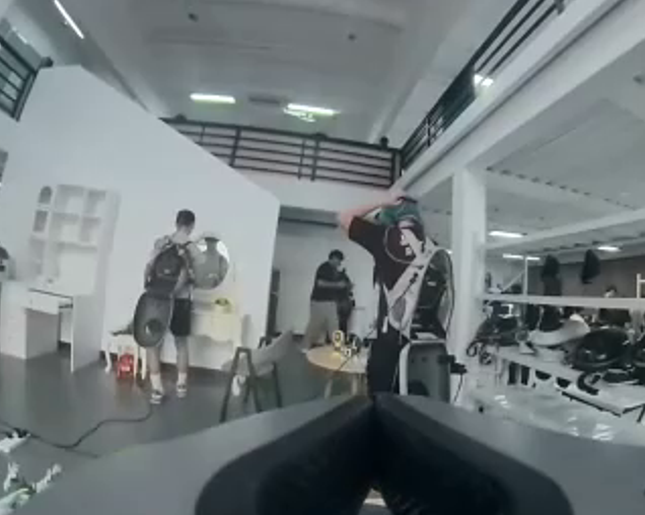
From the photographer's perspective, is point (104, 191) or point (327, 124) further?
point (327, 124)

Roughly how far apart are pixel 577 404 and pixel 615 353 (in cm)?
106.4

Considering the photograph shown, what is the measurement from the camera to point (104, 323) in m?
3.67

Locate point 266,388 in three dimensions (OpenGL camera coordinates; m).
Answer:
(-0.654, -1.481, -3.384)

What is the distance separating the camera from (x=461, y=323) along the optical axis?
2774 mm

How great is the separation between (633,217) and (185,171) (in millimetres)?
4536

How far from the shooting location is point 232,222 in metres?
3.93

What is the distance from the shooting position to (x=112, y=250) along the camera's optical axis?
3.75 metres

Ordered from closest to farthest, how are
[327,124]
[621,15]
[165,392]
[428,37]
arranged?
[621,15]
[165,392]
[428,37]
[327,124]

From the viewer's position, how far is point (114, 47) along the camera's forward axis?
5734 millimetres

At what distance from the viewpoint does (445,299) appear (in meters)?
1.62

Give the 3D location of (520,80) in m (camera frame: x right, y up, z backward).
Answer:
(1.515, 1.406, -1.881)

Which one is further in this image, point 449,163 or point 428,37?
point 428,37

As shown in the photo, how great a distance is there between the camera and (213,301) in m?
3.50

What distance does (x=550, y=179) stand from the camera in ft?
11.46

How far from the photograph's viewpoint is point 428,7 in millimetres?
4727

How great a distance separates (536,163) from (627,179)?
151.9cm

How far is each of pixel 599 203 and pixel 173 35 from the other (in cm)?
975.4

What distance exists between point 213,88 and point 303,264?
20.397 feet

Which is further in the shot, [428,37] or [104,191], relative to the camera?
[428,37]

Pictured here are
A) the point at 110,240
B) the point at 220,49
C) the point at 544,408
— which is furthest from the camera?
the point at 220,49

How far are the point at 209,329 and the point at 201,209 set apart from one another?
5.008 feet

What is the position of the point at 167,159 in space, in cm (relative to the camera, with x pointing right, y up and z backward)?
(-210.4, 128.7, -388.1)
